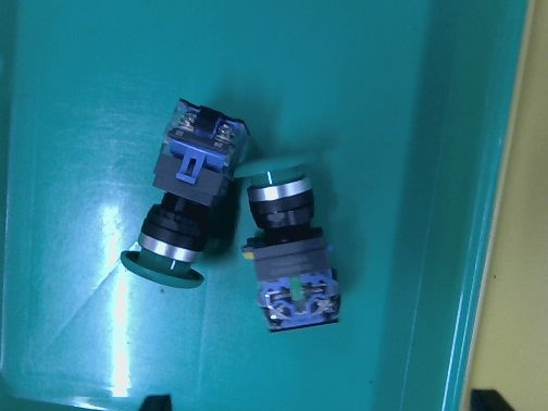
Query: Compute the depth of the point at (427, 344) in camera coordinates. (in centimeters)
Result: approx. 24.0 centimeters
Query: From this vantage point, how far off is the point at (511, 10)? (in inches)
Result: approx. 8.2 inches
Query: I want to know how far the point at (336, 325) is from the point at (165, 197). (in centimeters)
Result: approx. 10.8 centimeters
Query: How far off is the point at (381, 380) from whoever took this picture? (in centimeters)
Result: approx. 25.5 centimeters
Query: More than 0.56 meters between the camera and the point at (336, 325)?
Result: no
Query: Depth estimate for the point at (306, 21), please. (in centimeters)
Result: approx. 24.0 centimeters
